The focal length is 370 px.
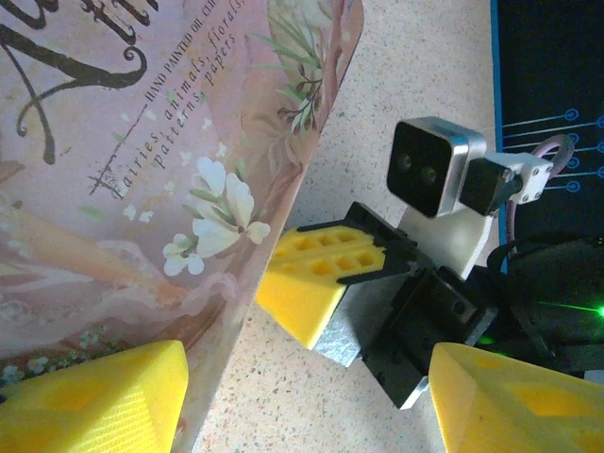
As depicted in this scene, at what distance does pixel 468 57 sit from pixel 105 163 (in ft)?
1.762

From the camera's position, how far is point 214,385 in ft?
0.356

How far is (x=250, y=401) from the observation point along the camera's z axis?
0.224 m

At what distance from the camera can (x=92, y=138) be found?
0.082 meters

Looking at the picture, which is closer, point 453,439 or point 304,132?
point 453,439

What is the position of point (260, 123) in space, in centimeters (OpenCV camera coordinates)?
(-1.3, -3.3, 11.9)

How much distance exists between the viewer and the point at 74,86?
0.079 metres

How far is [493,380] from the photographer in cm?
6.9

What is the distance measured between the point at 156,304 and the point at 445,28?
1.580ft

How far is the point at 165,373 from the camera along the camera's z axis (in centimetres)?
8.2

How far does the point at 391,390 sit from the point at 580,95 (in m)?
0.602

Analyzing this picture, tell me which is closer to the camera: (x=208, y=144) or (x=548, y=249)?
(x=208, y=144)

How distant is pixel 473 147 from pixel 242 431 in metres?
0.202

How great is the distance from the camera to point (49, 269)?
76mm

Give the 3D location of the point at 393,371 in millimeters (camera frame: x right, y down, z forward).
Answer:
(45, 72, 181)

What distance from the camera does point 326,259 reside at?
167 mm

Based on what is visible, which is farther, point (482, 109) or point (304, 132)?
point (482, 109)

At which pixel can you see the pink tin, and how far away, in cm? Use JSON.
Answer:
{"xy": [142, 170], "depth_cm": 9.0}
